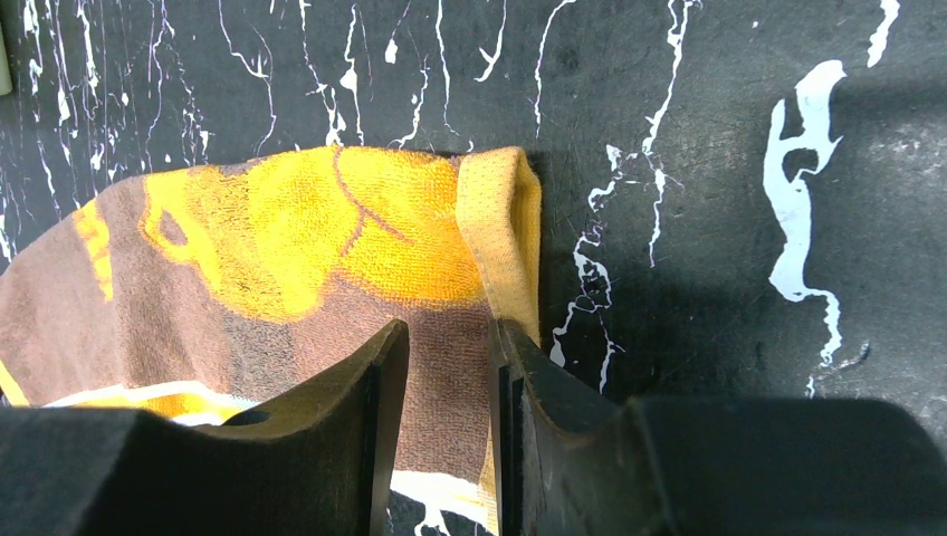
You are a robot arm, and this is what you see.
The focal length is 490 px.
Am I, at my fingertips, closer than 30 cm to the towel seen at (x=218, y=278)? yep
